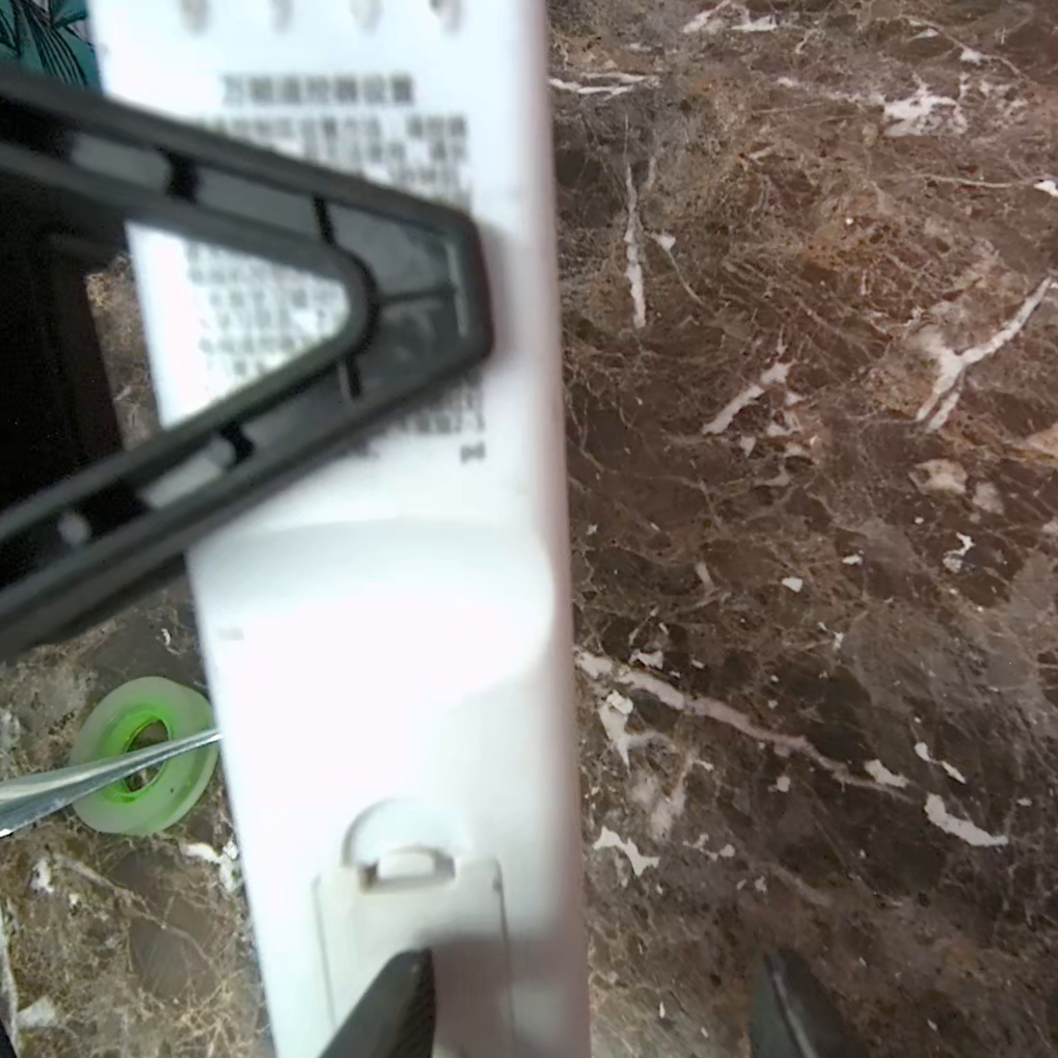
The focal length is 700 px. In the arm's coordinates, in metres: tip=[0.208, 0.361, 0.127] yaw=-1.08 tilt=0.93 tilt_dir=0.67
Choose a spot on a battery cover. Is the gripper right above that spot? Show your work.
Battery cover: pixel (417, 924)
Going straight down, the gripper lands at: (590, 984)
Gap right in the picture ≈ -0.021 m
Gap up in the picture ≈ 0.008 m
Picture right, in the arm's axes = (cos(yaw), sin(yaw)) = (cos(-1.08), sin(-1.08)) = (0.471, -0.882)
Picture up, in the arm's axes = (-sin(yaw), cos(yaw)) = (0.882, 0.471)
Move = gap right · picture right + gap up · picture up = -0.021 · (0.471, -0.882) + 0.008 · (0.882, 0.471) = (-0.003, 0.022) m
Goal = tip + move = (0.208, 0.361) + (-0.003, 0.022) = (0.205, 0.383) m
Length of the move = √((-0.003)² + 0.022²) = 0.022 m
Lined up (within 0.02 m)? 0.022 ≥ 0.02, so no
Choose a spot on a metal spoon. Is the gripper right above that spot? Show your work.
Metal spoon: pixel (69, 787)
Going straight down, the gripper lands at: (590, 984)
Gap right in the picture ≈ -0.202 m
Gap up in the picture ≈ 0.051 m
Picture right, in the arm's axes = (cos(yaw), sin(yaw)) = (cos(-1.08), sin(-1.08)) = (0.471, -0.882)
Picture up, in the arm's axes = (-sin(yaw), cos(yaw)) = (0.882, 0.471)
Move = gap right · picture right + gap up · picture up = -0.202 · (0.471, -0.882) + 0.051 · (0.882, 0.471) = (-0.050, 0.202) m
Goal = tip + move = (0.208, 0.361) + (-0.050, 0.202) = (0.158, 0.563) m
Length of the move = √((-0.050)² + 0.202²) = 0.208 m
Lined up (within 0.02 m)? 0.208 ≥ 0.02, so no
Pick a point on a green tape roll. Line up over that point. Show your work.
Green tape roll: pixel (181, 783)
Going straight down, the gripper lands at: (590, 984)
Gap right in the picture ≈ -0.169 m
Gap up in the picture ≈ 0.053 m
Picture right, in the arm's axes = (cos(yaw), sin(yaw)) = (cos(-1.08), sin(-1.08)) = (0.471, -0.882)
Picture up, in the arm's axes = (-sin(yaw), cos(yaw)) = (0.882, 0.471)
Move = gap right · picture right + gap up · picture up = -0.169 · (0.471, -0.882) + 0.053 · (0.882, 0.471) = (-0.033, 0.174) m
Goal = tip + move = (0.208, 0.361) + (-0.033, 0.174) = (0.175, 0.535) m
Length of the move = √((-0.033)² + 0.174²) = 0.177 m
Lined up already (within 0.02 m)? 0.177 ≥ 0.02, so no
